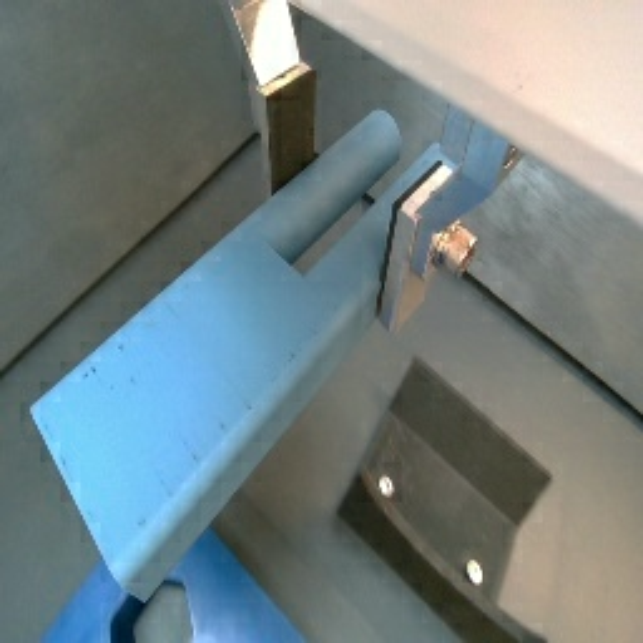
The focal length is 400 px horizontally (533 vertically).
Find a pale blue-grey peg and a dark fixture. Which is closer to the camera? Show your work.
Pale blue-grey peg: pixel (217, 378), depth: about 11.5 cm
Dark fixture: pixel (455, 516), depth: about 29.7 cm
Comparison: 11.5 < 29.7
Closer to the camera: pale blue-grey peg
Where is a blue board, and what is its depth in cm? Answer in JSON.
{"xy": [239, 614], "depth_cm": 21.6}
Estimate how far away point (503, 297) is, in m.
0.386
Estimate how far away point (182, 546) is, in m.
0.103
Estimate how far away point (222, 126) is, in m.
0.412
